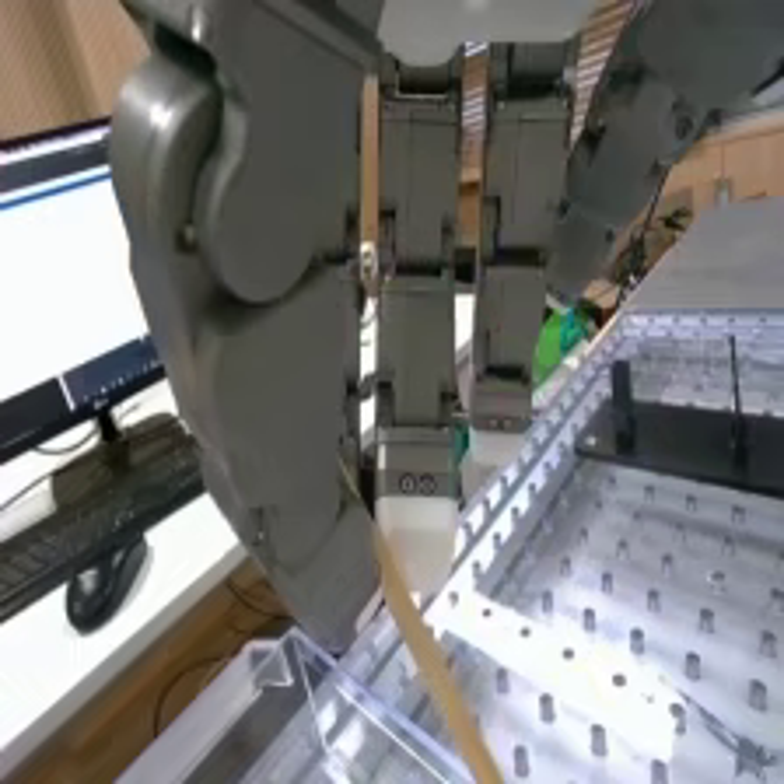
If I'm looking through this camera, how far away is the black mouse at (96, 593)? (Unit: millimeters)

483 millimeters

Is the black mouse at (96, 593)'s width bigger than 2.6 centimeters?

yes

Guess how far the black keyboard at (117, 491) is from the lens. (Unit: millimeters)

679 millimeters

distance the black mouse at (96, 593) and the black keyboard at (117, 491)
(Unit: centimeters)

22.2 centimeters

